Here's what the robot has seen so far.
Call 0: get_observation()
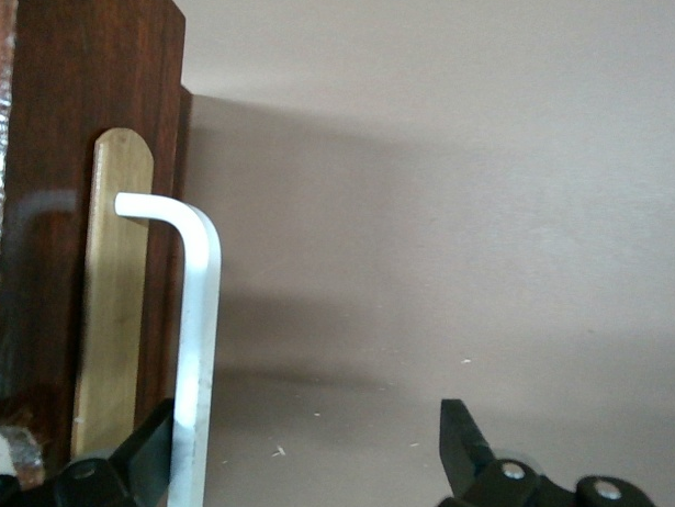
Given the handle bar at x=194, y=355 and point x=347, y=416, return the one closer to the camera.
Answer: handle bar at x=194, y=355
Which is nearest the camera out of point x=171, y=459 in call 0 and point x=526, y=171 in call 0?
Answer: point x=171, y=459 in call 0
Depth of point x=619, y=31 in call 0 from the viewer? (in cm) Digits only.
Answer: 25.4
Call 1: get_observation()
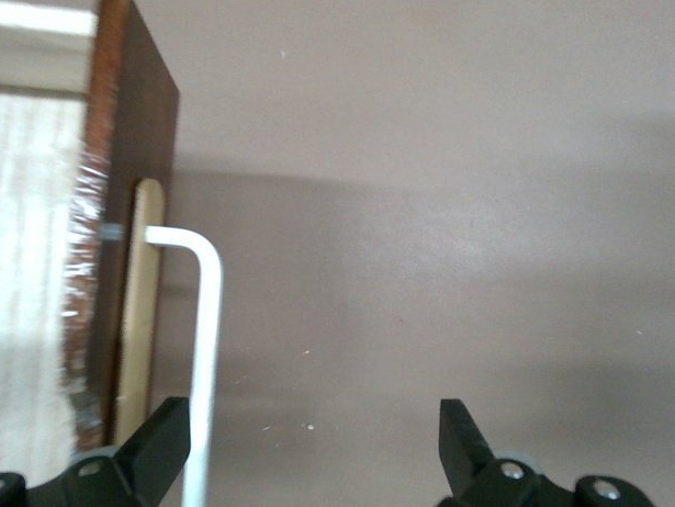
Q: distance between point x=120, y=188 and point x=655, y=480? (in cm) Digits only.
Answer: 41.6
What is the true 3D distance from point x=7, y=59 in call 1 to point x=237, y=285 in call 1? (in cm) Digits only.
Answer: 18.6
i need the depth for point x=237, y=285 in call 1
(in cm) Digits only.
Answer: 32.3
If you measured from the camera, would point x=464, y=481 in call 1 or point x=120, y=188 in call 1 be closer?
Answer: point x=464, y=481 in call 1
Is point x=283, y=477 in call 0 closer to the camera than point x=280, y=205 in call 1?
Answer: yep
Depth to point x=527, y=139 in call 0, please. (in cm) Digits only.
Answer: 26.1
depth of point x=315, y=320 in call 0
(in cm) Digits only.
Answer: 27.9
